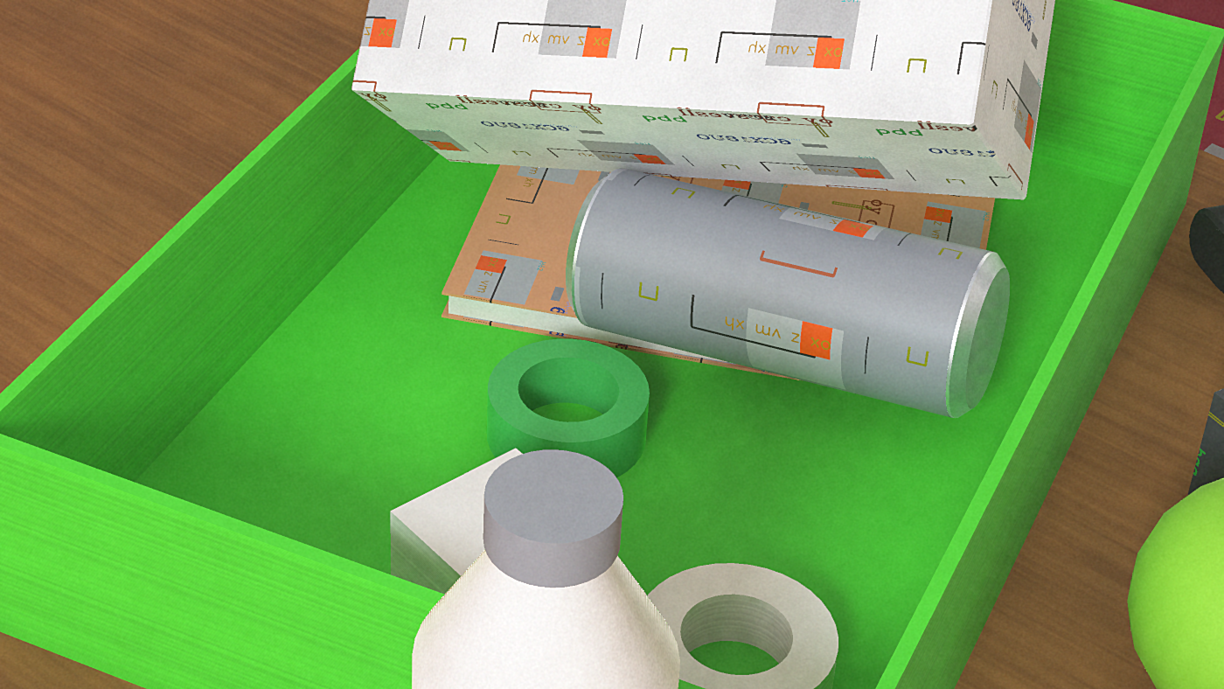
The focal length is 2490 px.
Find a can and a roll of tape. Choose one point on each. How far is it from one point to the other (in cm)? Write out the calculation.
Can: at (789, 291), depth ≈ 76.5 cm
Roll of tape: at (752, 620), depth ≈ 72.1 cm
Offset across the image ≈ 9.7 cm
Depth offset = 76.5 - 72.1 = 4.4 cm
Straight-line distance = √(offset across the image² + depth offset²) = √(9.7² + 4.4²) = 10.7 cm
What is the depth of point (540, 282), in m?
0.841
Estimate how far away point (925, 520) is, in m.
0.773
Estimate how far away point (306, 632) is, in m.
0.661
